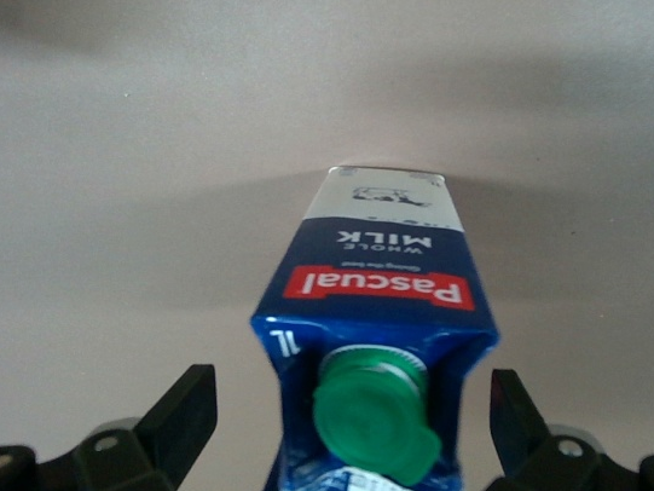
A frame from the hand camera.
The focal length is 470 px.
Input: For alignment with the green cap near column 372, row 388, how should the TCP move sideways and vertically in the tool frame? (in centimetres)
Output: right by 0.8 centimetres and up by 2.4 centimetres
